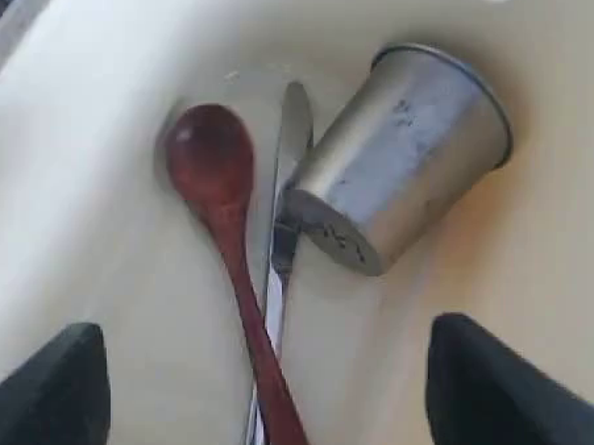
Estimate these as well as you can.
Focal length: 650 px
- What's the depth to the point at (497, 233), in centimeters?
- about 28.3 cm
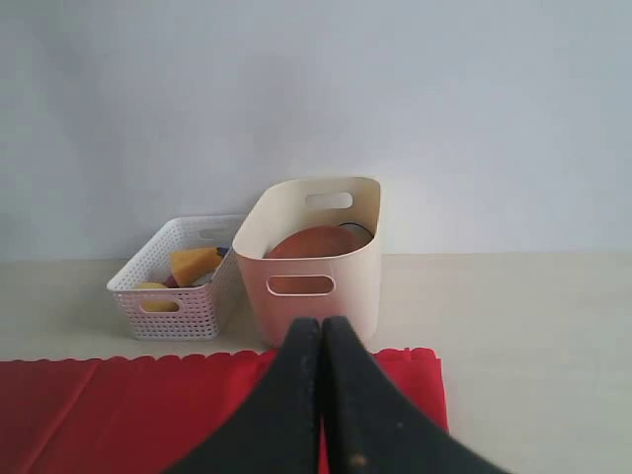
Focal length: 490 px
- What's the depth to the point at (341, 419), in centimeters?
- about 7.6 cm
